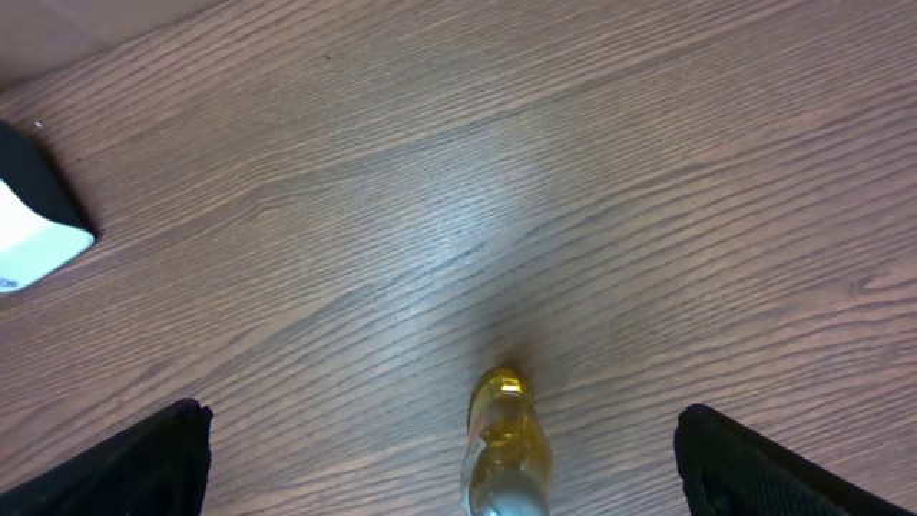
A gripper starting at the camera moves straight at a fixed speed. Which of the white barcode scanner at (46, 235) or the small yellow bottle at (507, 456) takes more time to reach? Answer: the white barcode scanner
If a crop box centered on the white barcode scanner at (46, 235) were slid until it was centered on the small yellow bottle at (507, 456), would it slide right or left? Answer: right
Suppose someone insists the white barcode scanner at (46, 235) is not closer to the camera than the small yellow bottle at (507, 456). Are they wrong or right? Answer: right
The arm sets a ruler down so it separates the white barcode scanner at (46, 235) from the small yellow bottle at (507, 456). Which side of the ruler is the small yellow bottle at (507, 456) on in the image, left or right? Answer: right
